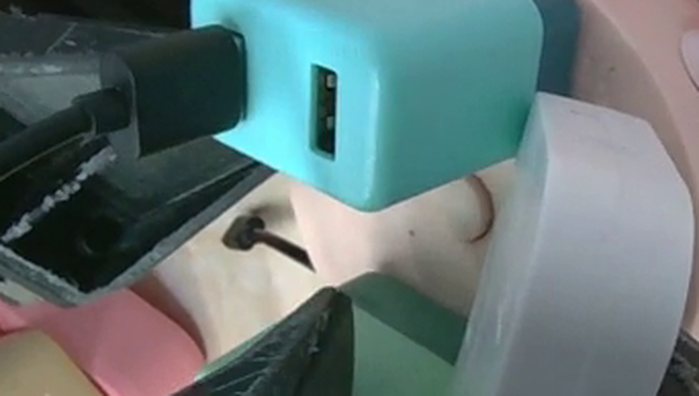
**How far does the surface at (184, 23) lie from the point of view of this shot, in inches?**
8.5 inches

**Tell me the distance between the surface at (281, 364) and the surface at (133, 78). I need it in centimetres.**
3.9 centimetres

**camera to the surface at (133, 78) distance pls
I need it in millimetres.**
113 millimetres

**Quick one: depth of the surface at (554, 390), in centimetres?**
9.3 centimetres

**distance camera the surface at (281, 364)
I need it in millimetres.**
113 millimetres

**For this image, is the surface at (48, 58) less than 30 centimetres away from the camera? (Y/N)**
Y

